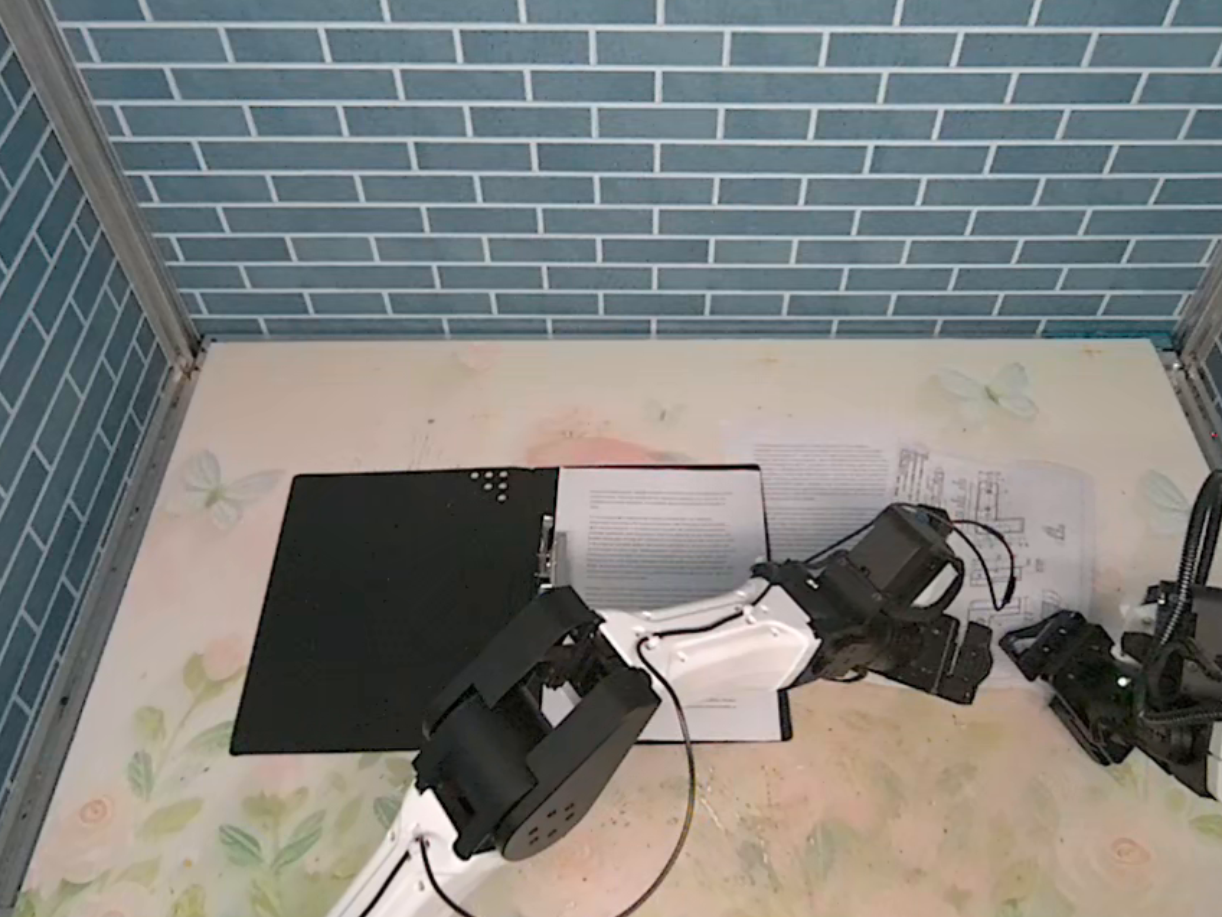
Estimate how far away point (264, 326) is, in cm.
127.7
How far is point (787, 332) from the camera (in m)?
1.263
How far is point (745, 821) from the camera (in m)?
0.884
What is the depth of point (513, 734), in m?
0.587
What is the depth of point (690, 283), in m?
1.217
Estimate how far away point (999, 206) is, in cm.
113.8
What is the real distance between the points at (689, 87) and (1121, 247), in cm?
53.1
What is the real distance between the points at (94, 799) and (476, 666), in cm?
50.9
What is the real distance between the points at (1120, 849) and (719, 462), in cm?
50.8
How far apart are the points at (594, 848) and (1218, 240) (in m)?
0.935
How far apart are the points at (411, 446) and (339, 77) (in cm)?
37.9
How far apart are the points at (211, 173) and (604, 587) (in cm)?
59.6
